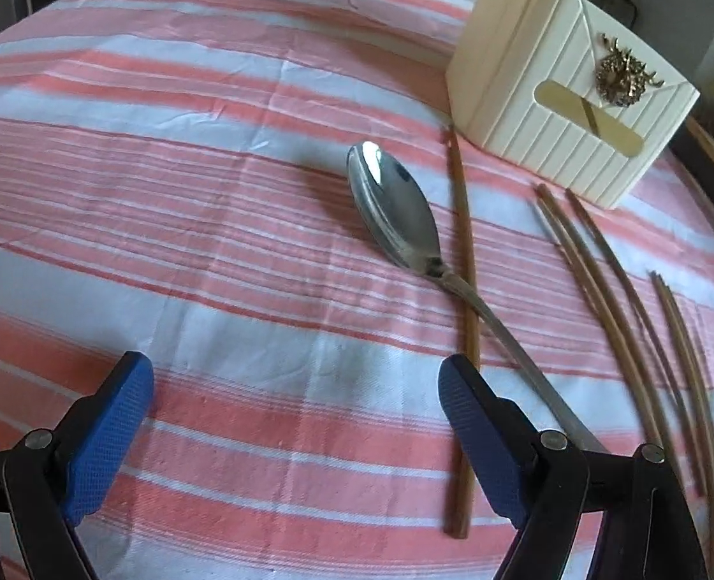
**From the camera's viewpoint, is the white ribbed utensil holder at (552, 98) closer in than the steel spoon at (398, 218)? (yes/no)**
No.

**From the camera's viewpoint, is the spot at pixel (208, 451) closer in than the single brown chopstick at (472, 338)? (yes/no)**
Yes.

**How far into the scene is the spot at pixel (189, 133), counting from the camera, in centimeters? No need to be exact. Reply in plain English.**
Seen from the camera, the spot at pixel (189, 133) lies at a depth of 17 cm.

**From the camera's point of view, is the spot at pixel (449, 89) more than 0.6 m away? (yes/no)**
No.

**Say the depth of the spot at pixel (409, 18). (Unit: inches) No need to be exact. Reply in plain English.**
The z-distance from the camera to the spot at pixel (409, 18) is 15 in.

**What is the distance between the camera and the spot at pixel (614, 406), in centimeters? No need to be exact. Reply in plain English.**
The depth of the spot at pixel (614, 406) is 16 cm.

